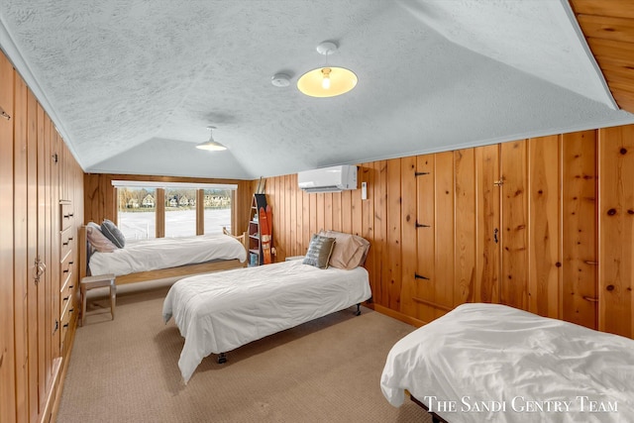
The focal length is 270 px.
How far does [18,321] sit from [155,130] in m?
3.37

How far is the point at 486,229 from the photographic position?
2570mm

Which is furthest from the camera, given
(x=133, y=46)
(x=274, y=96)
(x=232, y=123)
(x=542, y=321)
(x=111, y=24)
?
(x=232, y=123)

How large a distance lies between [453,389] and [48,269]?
241cm

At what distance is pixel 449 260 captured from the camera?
285 centimetres

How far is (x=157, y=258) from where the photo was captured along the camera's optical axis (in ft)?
13.4

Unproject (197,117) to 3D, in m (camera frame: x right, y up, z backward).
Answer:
(-1.53, 1.21, -3.49)

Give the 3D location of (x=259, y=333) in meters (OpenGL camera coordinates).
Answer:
(-0.53, -1.12, -2.50)

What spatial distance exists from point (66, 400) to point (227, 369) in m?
1.06

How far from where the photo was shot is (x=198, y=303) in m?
2.30

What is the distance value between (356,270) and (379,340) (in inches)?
33.1

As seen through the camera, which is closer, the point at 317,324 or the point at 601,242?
the point at 601,242

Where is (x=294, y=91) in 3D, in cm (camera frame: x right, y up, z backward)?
(-22, 117, -265)

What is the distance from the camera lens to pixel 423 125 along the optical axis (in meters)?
2.64

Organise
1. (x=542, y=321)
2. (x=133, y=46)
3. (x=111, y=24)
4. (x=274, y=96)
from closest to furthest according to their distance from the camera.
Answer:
(x=111, y=24)
(x=133, y=46)
(x=542, y=321)
(x=274, y=96)

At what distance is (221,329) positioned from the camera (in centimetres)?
231

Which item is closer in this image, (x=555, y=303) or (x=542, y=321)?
(x=542, y=321)

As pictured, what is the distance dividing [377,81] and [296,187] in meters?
2.86

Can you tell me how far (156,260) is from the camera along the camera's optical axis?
4.07 metres

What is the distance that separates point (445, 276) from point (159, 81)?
3151mm

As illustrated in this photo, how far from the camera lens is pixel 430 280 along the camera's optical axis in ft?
9.88

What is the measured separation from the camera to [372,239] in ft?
11.9

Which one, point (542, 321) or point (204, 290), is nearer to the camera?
point (542, 321)
